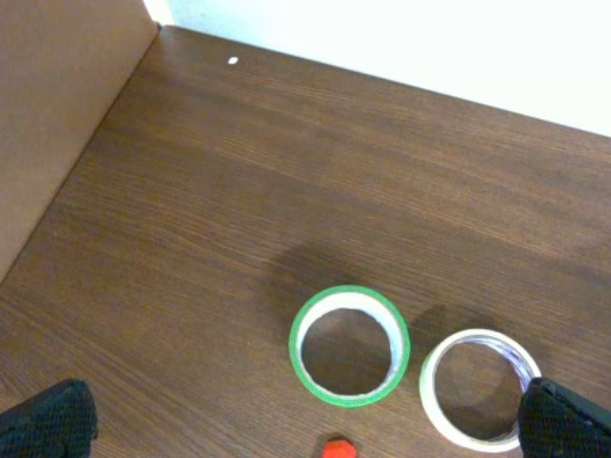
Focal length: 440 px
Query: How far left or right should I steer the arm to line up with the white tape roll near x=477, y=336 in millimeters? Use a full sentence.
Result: The sideways correction needed to align the end effector with the white tape roll near x=477, y=336 is 136 mm right.
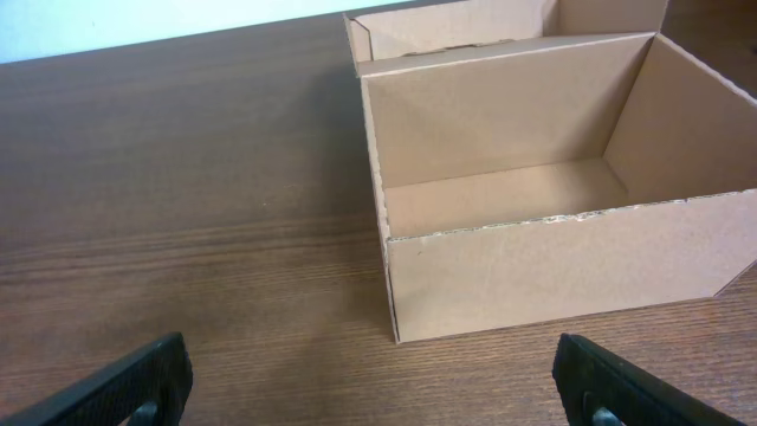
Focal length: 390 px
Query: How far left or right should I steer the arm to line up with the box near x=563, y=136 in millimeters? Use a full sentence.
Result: The sideways correction needed to align the end effector with the box is 143 mm right.
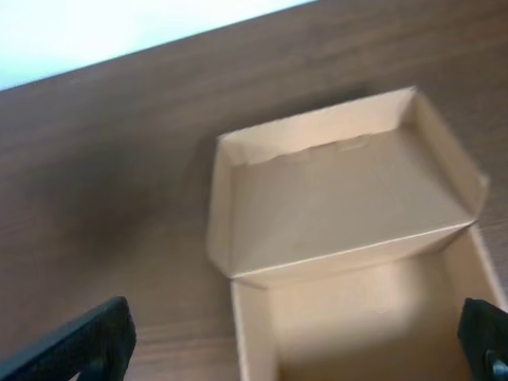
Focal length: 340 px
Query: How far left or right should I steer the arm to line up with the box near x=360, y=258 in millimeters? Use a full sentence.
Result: The sideways correction needed to align the end effector with the box is 53 mm right.
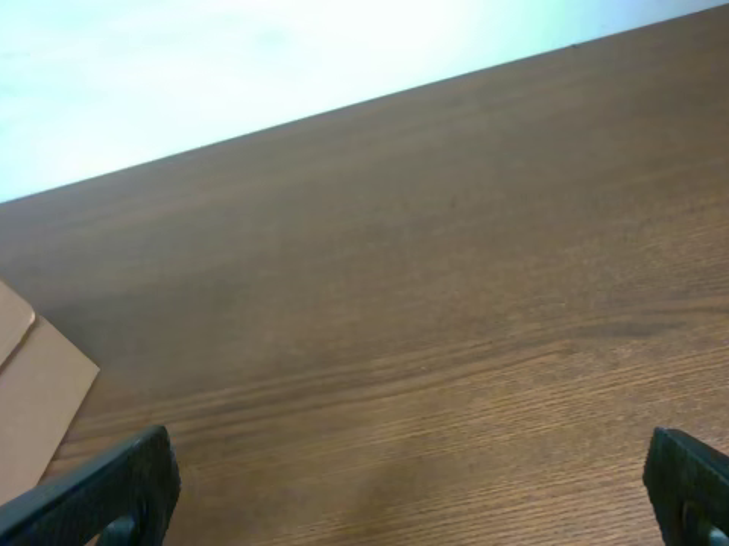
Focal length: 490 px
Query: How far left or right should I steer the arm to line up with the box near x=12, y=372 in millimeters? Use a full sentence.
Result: The sideways correction needed to align the end effector with the box is 230 mm left.
